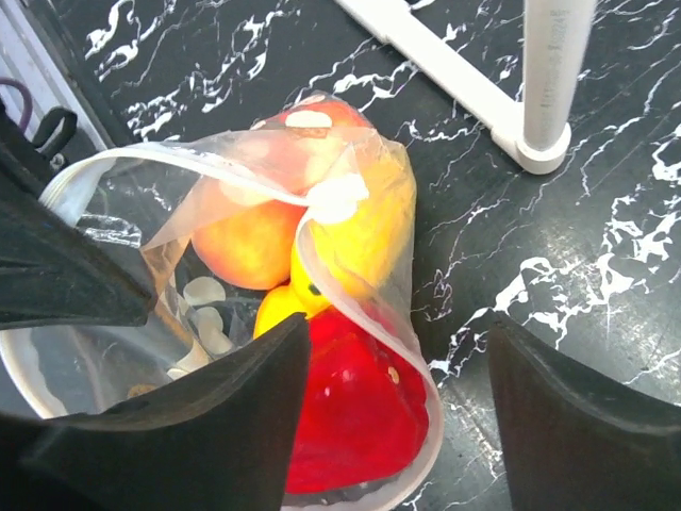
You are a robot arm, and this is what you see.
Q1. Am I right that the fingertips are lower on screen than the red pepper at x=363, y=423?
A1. nope

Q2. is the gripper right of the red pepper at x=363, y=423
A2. yep

